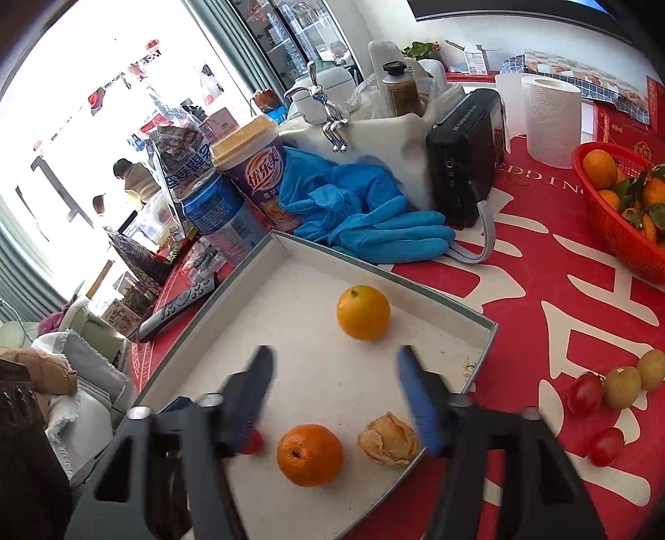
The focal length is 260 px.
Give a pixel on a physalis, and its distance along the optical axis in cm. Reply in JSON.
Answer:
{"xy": [389, 438], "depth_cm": 10.6}

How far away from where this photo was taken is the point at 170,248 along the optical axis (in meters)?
0.402

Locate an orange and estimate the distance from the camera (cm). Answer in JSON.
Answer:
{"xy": [363, 312], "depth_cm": 14.9}

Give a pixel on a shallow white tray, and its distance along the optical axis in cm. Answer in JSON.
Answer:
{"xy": [478, 328], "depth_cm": 11.8}

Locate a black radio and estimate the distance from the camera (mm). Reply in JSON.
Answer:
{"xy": [466, 158], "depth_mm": 145}

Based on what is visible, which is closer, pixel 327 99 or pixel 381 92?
pixel 381 92

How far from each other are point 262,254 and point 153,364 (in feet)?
0.722

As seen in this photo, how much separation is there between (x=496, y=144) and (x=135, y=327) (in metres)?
0.718

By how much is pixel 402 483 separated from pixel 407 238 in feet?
0.547

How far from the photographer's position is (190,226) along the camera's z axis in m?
0.407

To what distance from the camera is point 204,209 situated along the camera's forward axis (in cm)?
23.0

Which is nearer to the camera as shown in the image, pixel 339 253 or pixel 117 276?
pixel 339 253

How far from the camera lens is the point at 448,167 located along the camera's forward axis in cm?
15.8

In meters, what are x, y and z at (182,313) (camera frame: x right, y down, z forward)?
(-0.203, 0.039, 0.297)

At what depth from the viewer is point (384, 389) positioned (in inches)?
5.74

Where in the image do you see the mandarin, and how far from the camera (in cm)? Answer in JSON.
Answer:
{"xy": [310, 455], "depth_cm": 10.8}

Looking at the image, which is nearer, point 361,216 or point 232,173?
point 361,216

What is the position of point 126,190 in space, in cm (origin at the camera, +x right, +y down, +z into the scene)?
(-152.3, -69.0, 131.6)

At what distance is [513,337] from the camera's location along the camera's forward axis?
0.428 ft

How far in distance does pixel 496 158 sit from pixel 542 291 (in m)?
0.148

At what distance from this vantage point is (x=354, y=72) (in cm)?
132.6

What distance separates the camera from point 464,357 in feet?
0.447
